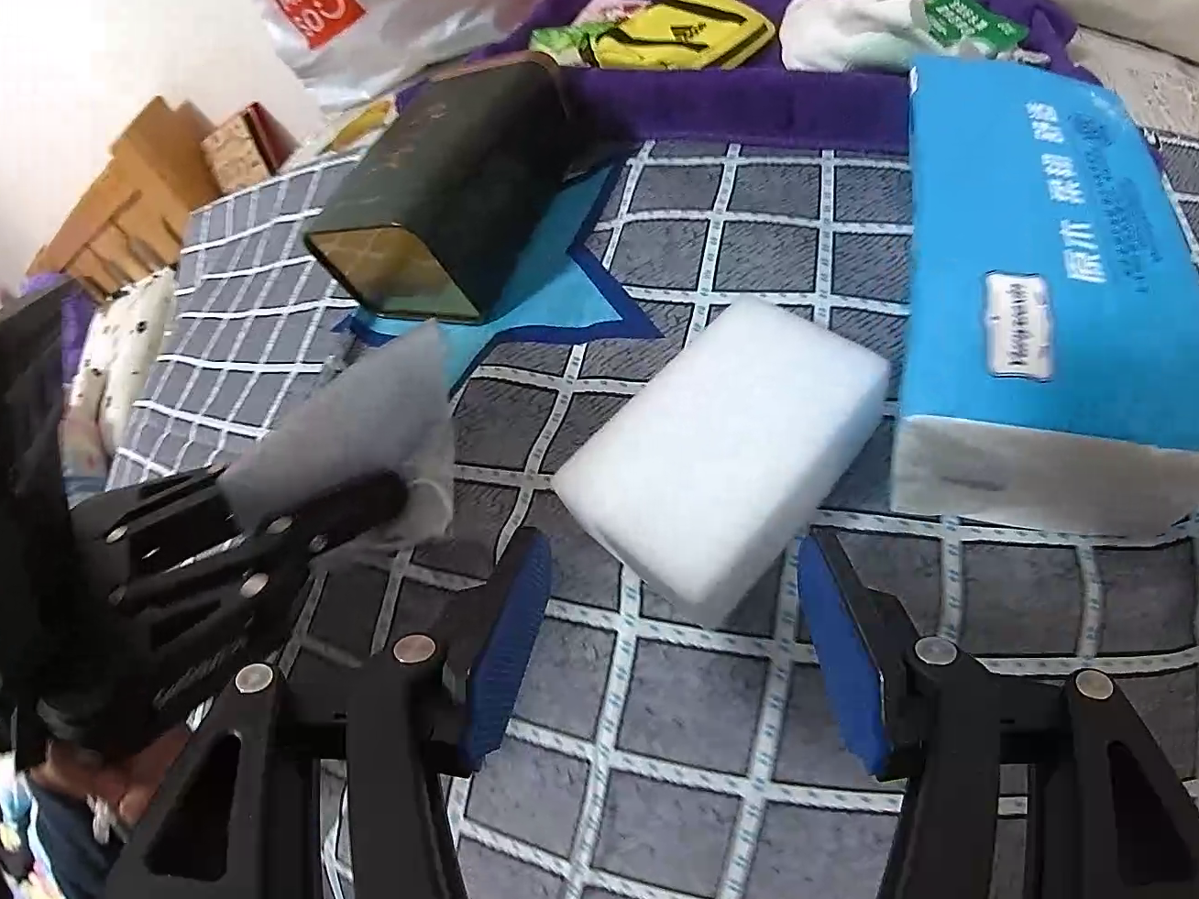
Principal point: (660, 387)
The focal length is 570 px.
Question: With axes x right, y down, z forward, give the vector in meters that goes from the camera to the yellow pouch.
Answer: (0.014, -0.208, 0.268)

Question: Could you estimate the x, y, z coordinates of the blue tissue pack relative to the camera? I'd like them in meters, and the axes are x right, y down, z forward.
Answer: (0.079, 0.000, 0.095)

